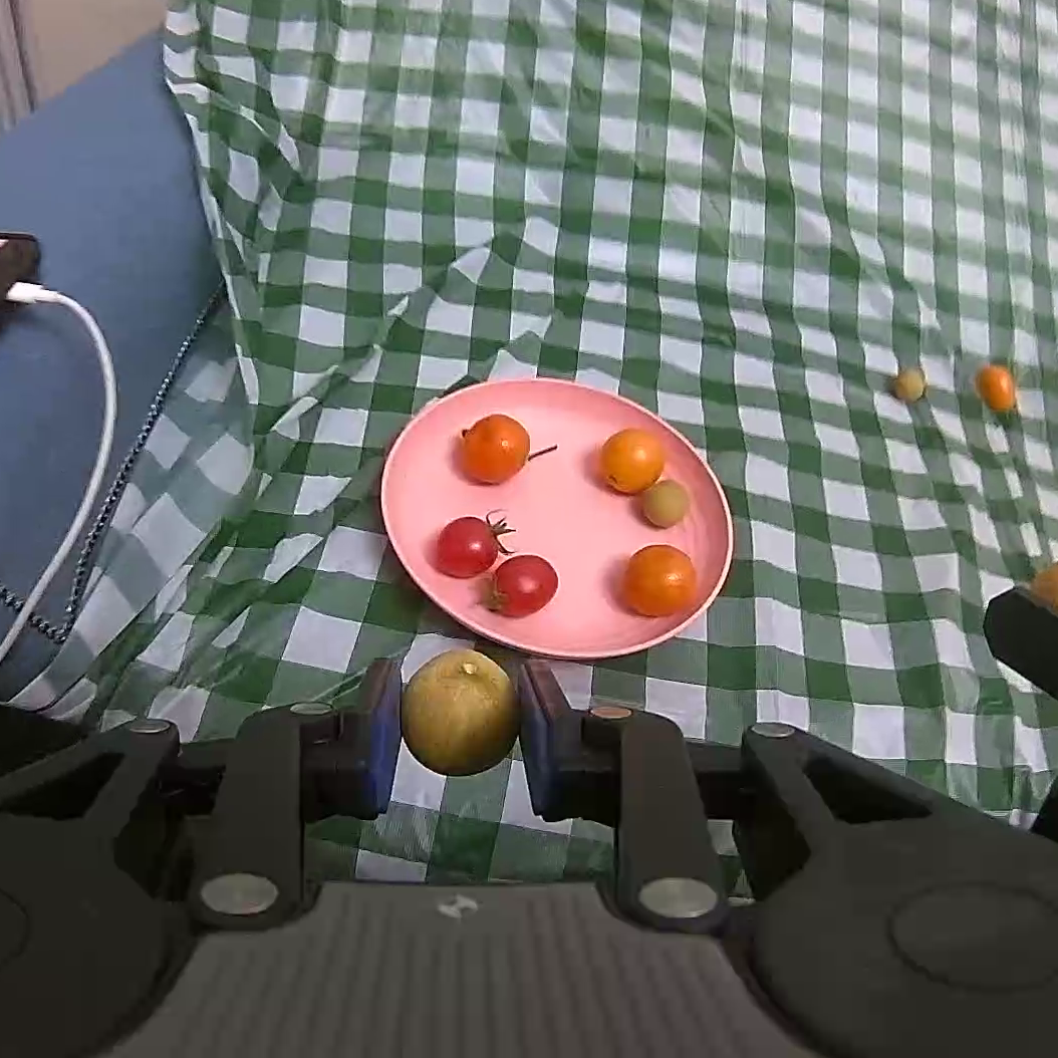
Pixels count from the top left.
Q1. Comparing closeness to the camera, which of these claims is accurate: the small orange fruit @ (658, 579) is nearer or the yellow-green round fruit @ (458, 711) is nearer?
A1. The yellow-green round fruit is nearer

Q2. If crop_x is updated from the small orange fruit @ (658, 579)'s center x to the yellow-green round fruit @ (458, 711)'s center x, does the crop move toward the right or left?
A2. Left

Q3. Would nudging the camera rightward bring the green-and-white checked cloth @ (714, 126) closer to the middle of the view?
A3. Yes

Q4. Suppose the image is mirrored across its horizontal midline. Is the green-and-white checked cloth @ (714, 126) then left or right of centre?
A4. Right

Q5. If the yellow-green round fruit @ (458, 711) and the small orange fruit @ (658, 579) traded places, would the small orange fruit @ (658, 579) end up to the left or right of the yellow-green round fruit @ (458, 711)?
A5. Left

